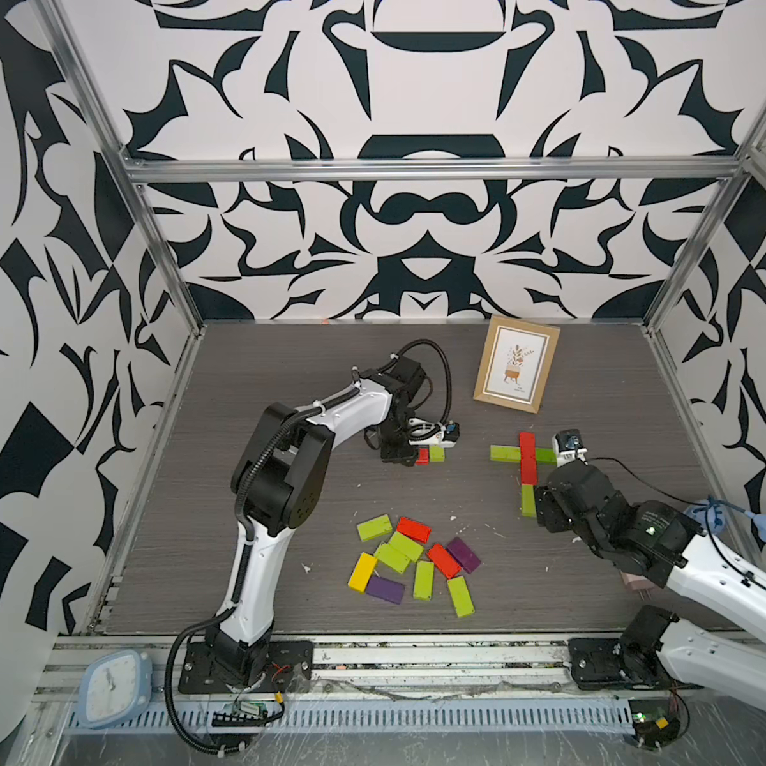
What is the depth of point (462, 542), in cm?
88.2
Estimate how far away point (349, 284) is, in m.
1.182
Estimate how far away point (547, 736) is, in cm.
70.3
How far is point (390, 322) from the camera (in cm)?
125.9
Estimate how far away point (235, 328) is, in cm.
123.6
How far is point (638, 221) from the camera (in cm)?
105.5
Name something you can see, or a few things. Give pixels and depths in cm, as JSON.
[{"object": "lime block", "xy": [499, 453], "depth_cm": 98.5}, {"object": "green circuit board", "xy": [247, 712], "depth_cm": 70.7}, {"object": "lime block", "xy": [424, 570], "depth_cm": 84.4}, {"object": "circuit board", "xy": [655, 722], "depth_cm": 71.7}, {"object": "lime block left of pile", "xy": [376, 527], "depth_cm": 89.1}, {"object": "lime block", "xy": [458, 586], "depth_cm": 82.5}]
